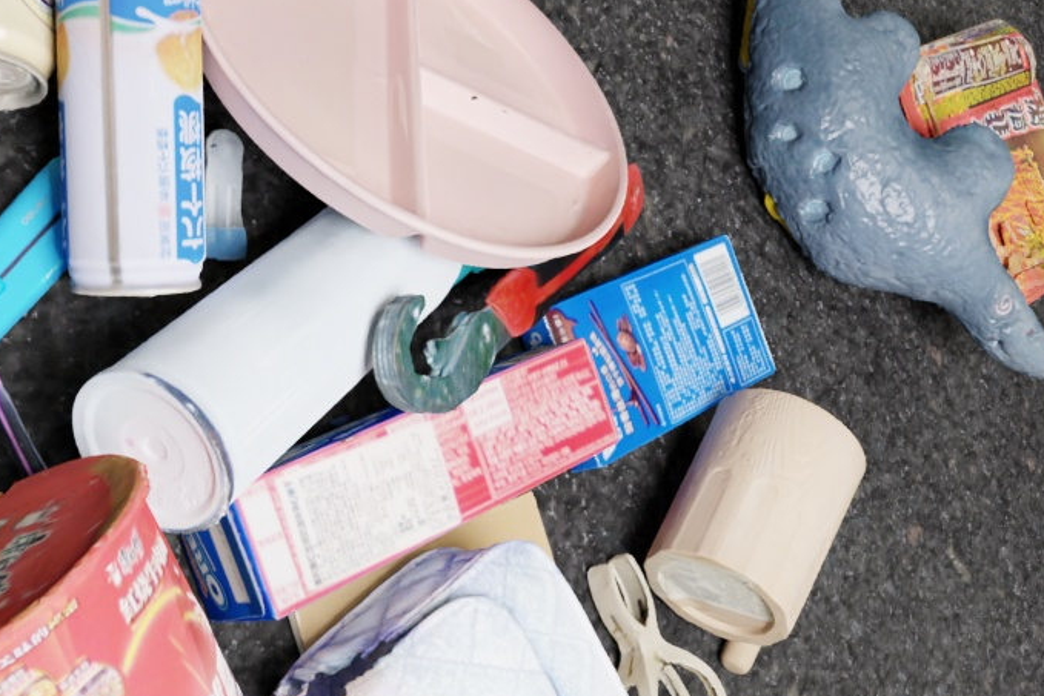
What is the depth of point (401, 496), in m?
0.589
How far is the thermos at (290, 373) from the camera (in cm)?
58.1
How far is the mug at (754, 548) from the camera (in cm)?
73.7
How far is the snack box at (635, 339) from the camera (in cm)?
75.5
